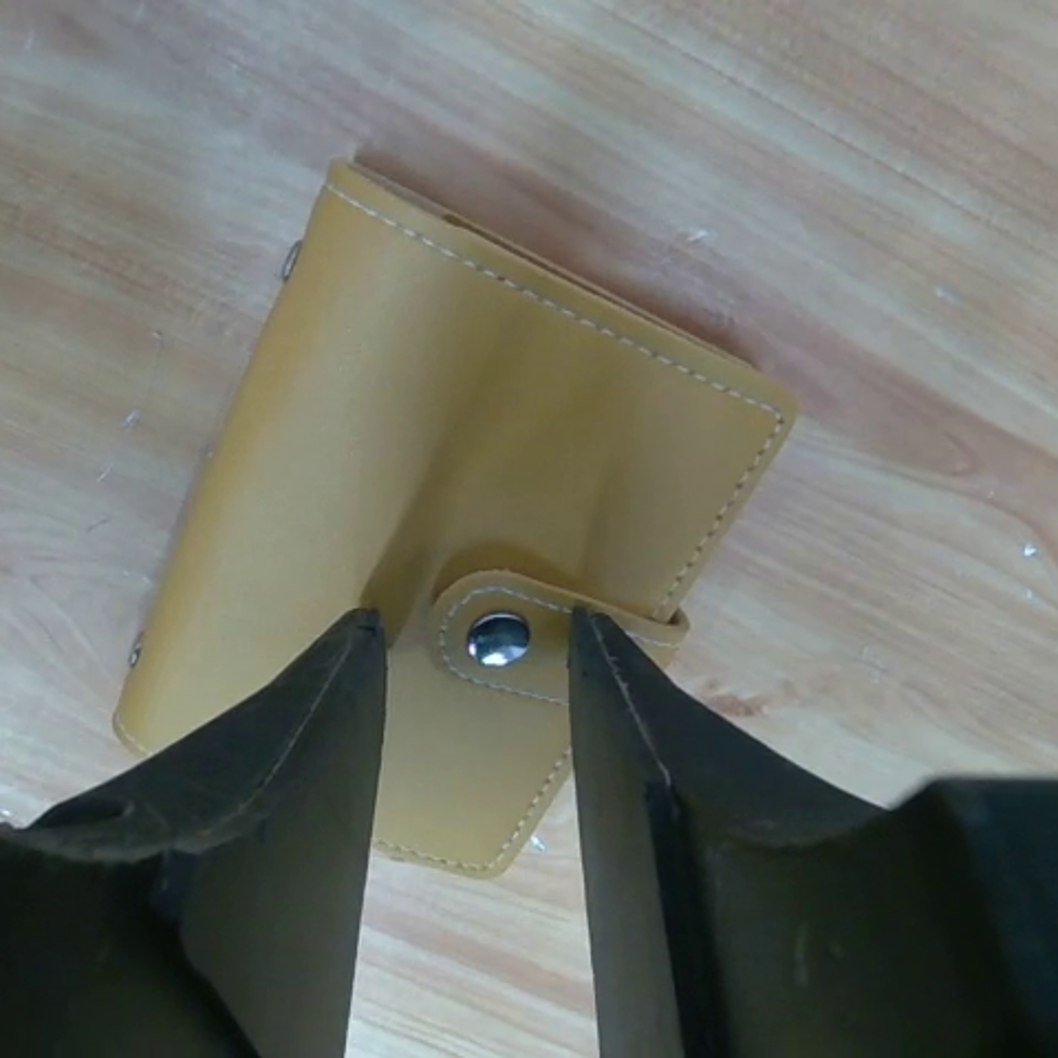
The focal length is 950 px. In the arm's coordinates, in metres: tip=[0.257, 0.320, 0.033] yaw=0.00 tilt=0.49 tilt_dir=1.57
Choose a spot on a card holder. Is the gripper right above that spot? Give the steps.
Card holder: pixel (494, 452)
Spot straight below the gripper: (437, 638)
Error right in the image ≈ 0.010 m
Error up in the image ≈ 0.030 m
Image right, in the arm's axes = (cos(yaw), sin(yaw)) = (cos(0.00), sin(0.00)) = (1.000, 0.000)
Image up, in the arm's axes = (-sin(yaw), cos(yaw)) = (0.000, 1.000)
Move = error right * image right + error up * image up = 0.010 * (1.000, 0.000) + 0.030 * (0.000, 1.000) = (0.010, 0.030) m
New position = tip + move = (0.257, 0.320) + (0.010, 0.030) = (0.267, 0.350) m
Length of the move = sqrt(0.010^2 + 0.030^2) = 0.032 m
Lined up (within 0.02 m)? 0.032 >= 0.02, so no
